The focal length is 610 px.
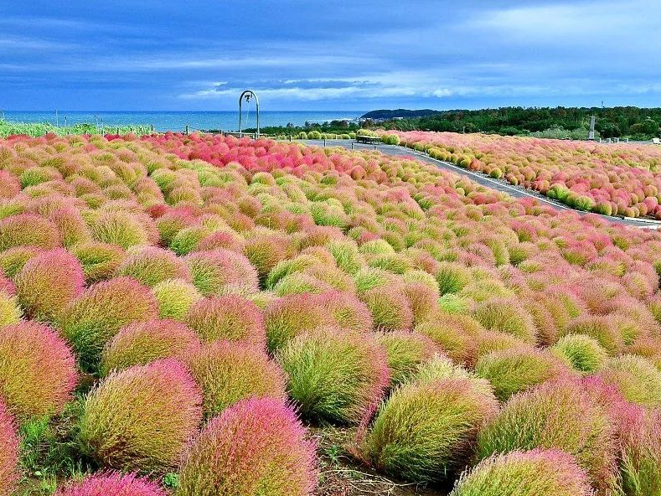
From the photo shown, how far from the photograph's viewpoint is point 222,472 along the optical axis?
2.59m

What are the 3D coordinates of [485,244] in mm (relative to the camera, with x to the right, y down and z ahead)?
(2785, -68, 10874)

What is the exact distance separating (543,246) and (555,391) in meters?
8.94

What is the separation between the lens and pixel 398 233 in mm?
10588

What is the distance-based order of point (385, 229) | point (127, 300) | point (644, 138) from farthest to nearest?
1. point (644, 138)
2. point (385, 229)
3. point (127, 300)

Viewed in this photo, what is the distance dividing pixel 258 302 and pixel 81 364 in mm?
1525

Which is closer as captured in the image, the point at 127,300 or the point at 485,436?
the point at 485,436

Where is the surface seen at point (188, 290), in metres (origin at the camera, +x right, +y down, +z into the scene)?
(-1.20, 0.36, 5.13)

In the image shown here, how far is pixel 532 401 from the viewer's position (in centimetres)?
359

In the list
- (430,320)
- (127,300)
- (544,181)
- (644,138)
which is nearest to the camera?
(127,300)

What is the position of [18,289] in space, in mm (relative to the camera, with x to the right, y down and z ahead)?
(-2368, 315, 4642)

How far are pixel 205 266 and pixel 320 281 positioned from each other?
3.74ft

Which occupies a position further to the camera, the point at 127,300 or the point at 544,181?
the point at 544,181

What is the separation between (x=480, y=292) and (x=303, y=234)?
8.31 ft

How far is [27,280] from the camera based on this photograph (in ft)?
15.4

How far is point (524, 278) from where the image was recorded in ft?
29.5

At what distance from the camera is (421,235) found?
35.0ft

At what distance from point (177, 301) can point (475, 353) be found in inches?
99.3

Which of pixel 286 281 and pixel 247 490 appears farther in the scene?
pixel 286 281

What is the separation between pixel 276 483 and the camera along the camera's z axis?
105 inches

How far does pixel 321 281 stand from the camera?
6087mm

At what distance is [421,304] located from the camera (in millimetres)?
6072

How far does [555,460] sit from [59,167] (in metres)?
8.88
